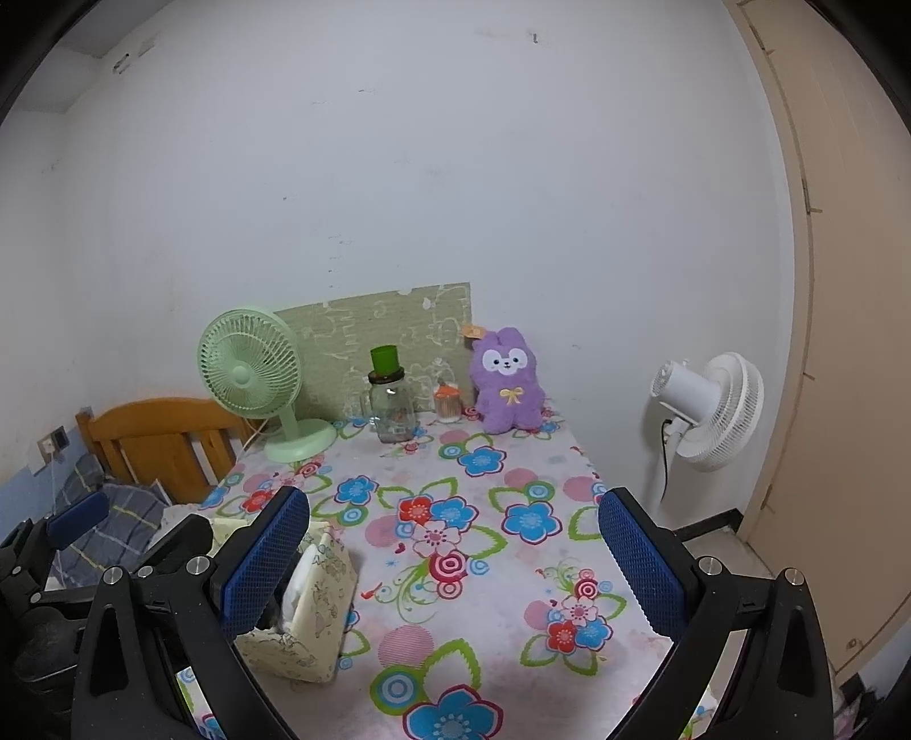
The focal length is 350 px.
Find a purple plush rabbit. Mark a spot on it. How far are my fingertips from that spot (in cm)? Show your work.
Where the fingertips would meet: pixel (455, 487), depth ≈ 12.9 cm
Purple plush rabbit: pixel (511, 397), depth ≈ 67.2 cm
Forward = object depth - fingertip depth = 67.2 - 12.9 = 54.3 cm
Right of the fingertips ≈ 11.1 cm
Down from the fingertips ≈ -2.4 cm
Total distance = √(forward² + right² + down²) = √(54.3² + 11.1² + (-2.4)²) = 55.5 cm
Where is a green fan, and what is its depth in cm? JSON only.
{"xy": [248, 356], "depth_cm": 53.5}
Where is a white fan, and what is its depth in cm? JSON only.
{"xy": [716, 407], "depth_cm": 61.9}
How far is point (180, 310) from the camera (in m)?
0.710
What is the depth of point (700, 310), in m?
0.752
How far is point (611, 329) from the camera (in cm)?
77.1
